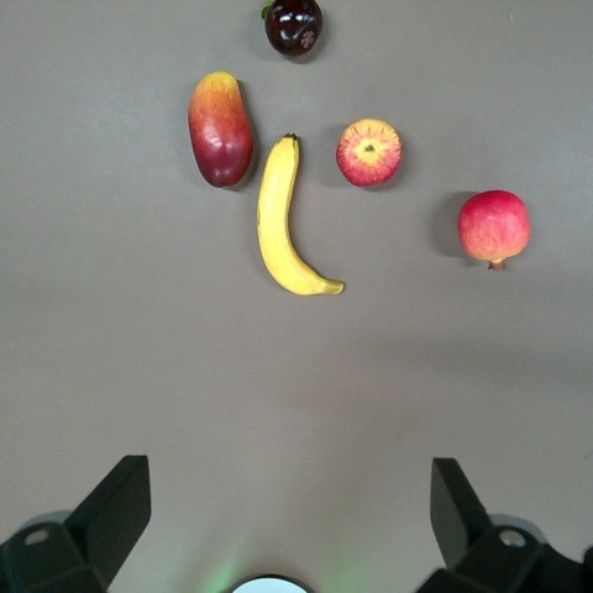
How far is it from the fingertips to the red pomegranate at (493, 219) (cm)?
41.1 centimetres, roughly.
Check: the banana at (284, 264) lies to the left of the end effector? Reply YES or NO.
YES
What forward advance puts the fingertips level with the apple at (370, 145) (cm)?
The apple at (370, 145): 34.5 centimetres.
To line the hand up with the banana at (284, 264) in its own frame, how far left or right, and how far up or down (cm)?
The in-plane displacement from the gripper axis to the banana at (284, 264) amounts to 3.1 centimetres left and 7.0 centimetres up.
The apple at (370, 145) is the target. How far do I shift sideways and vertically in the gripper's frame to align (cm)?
The in-plane displacement from the gripper axis to the apple at (370, 145) amounts to 6.1 centimetres right and 19.4 centimetres up.
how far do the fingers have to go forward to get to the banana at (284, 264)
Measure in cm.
Roughly 39.6 centimetres.
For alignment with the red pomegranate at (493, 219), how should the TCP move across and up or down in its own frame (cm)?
Move the gripper 19.0 centimetres right and 11.8 centimetres up.
